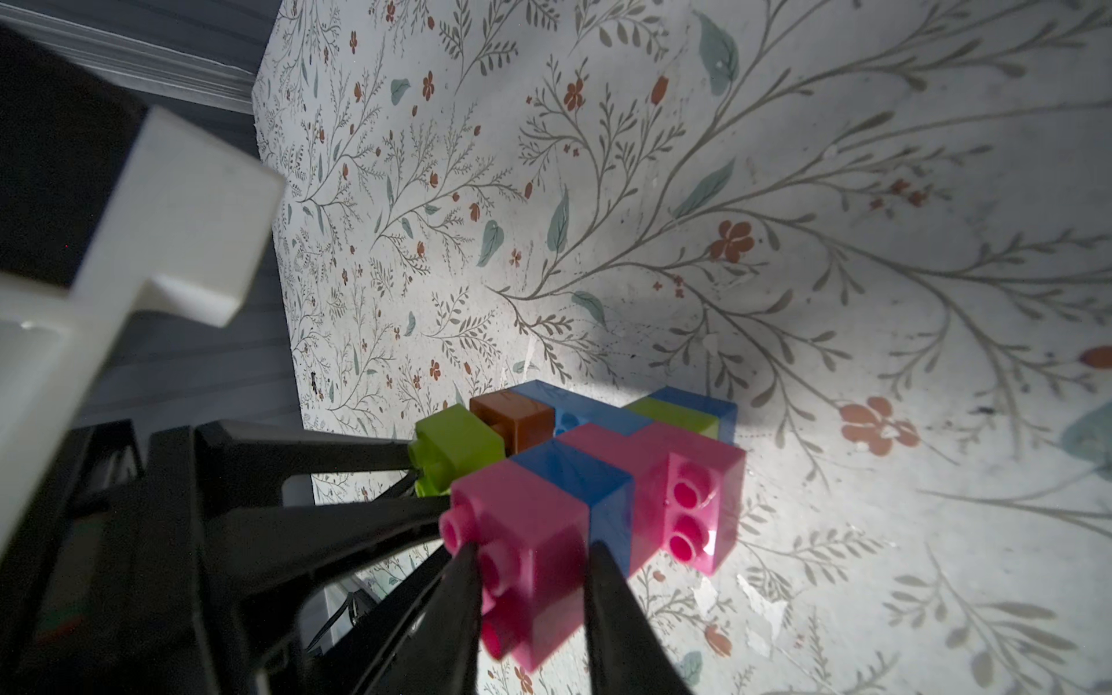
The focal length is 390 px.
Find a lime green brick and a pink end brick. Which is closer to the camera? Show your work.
Lime green brick: at (457, 445), depth ≈ 13.4 cm
Pink end brick: at (704, 461), depth ≈ 11.4 cm
Comparison: 11.4 < 13.4
Answer: pink end brick
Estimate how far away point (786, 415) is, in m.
0.147
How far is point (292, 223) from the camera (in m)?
0.546
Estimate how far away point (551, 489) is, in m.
0.099
